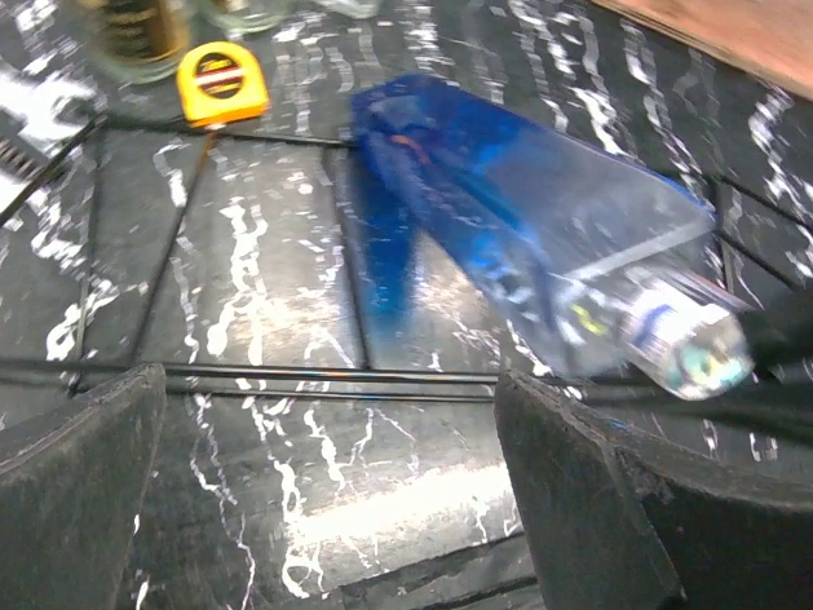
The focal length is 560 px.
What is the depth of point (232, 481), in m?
0.382
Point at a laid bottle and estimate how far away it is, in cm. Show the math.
Pixel: (138, 27)
Edge pixels: (87, 41), (189, 41)
Span in the image = 189 - 87 = 102 px
Physical span ≈ 6.9 cm
Depth = focal length * physical span / span in the image = 560 * 6.9 / 102 = 37.9 cm
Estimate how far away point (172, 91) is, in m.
0.425
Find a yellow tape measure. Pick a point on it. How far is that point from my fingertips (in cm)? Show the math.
Where the fingertips would meet: pixel (327, 381), depth ≈ 14.9 cm
Yellow tape measure: pixel (222, 85), depth ≈ 41.0 cm
Forward = object depth - fingertip depth = 41.0 - 14.9 = 26.1 cm
Right of the fingertips ≈ -8.1 cm
Down from the fingertips ≈ -18.6 cm
Straight-line distance = sqrt(forward^2 + right^2 + down^2) = sqrt(26.1^2 + (-8.1)^2 + (-18.6)^2) = 33.1 cm
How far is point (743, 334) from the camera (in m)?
0.199
